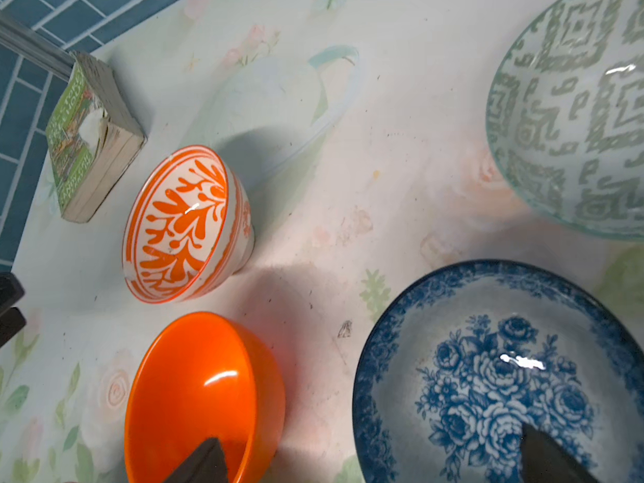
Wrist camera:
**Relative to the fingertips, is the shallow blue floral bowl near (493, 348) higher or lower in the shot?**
The shallow blue floral bowl near (493, 348) is higher in the shot.

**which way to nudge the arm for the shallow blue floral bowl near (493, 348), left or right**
It's right for the shallow blue floral bowl near (493, 348).

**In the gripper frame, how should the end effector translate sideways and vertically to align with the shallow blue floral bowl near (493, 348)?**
Aligning the claw with the shallow blue floral bowl near (493, 348) in gripper coordinates takes 66 millimetres right and 38 millimetres down.

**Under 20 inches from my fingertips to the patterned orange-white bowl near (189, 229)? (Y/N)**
Y.

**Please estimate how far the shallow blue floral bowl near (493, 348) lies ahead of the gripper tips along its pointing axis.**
Approximately 80 millimetres.

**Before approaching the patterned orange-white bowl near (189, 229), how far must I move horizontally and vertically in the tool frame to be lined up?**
The sideways and vertical offset from the gripper's axis to the patterned orange-white bowl near (189, 229) is 148 millimetres left and 29 millimetres down.

